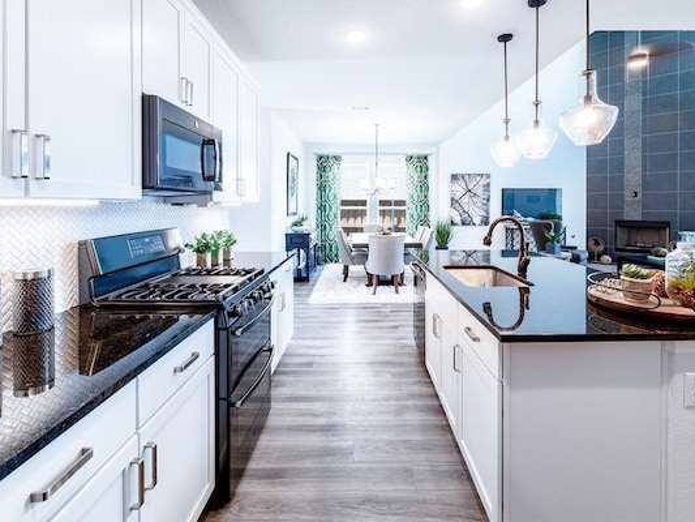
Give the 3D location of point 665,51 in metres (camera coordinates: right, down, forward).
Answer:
(4.21, -2.77, 5.98)

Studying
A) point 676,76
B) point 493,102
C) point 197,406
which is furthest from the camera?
point 676,76

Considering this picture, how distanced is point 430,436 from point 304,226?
7116mm

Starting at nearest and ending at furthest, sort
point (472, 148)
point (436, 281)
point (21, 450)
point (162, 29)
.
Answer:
point (21, 450)
point (162, 29)
point (436, 281)
point (472, 148)

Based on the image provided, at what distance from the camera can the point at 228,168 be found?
3060mm

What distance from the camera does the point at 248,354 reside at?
226 cm

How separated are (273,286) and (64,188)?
1550 millimetres

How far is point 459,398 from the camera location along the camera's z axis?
2225 mm

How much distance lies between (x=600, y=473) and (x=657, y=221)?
321 inches

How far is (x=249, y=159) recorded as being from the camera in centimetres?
361

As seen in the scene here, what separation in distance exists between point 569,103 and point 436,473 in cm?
1053

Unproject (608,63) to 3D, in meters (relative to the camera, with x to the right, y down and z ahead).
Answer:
(5.08, -3.85, 8.85)

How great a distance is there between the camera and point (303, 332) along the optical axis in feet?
15.6

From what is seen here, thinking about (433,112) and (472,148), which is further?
(472,148)

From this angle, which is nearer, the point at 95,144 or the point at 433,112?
the point at 95,144

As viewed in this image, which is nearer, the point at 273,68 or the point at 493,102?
the point at 273,68

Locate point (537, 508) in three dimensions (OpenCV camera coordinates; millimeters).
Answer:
(637, 826, 1528)

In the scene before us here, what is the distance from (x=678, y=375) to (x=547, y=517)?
0.64 metres

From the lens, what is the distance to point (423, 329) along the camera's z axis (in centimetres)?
370

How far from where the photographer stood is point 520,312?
67.7 inches

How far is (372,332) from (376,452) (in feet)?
7.69

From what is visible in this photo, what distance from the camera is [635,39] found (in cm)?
840

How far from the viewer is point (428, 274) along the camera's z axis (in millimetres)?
3230
